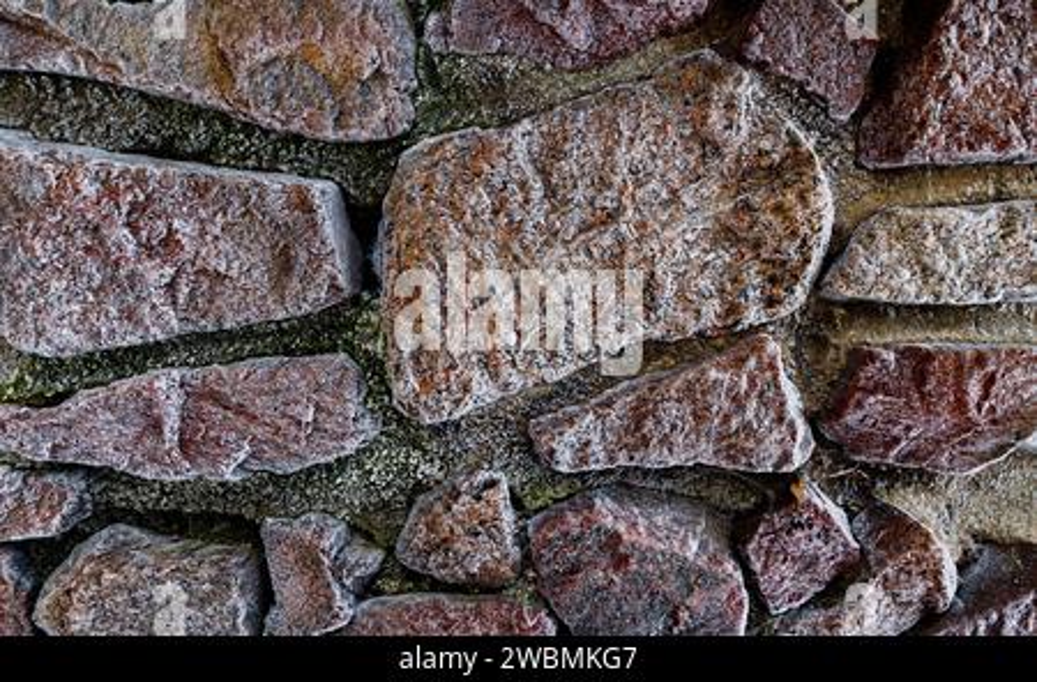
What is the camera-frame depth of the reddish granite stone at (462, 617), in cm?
79.7
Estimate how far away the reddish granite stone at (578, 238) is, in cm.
75.5
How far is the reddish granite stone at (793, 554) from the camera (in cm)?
80.9
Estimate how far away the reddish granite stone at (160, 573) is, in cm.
80.1
